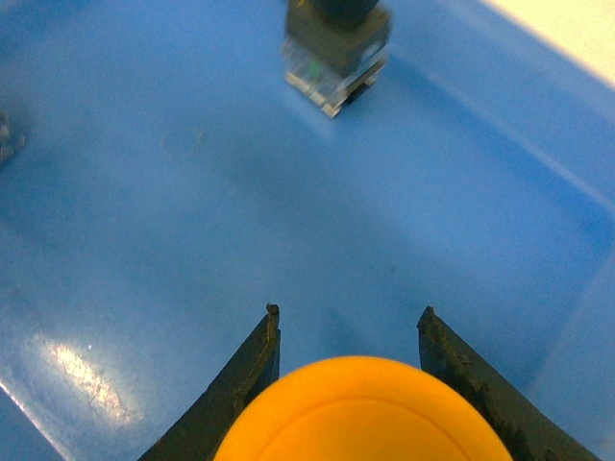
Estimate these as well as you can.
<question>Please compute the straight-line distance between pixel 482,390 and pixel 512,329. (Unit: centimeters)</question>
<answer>Estimated: 8.7 cm.</answer>
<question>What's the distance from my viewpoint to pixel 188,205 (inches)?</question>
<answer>Maybe 6.0 in.</answer>
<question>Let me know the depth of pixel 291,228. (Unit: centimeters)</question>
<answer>15.2 cm, roughly.</answer>
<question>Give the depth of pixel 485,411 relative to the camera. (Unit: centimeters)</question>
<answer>It's 6.9 cm away.</answer>
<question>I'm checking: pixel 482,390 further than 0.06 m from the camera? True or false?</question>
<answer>True.</answer>
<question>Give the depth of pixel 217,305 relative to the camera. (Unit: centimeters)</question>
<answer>That's 14.1 cm.</answer>
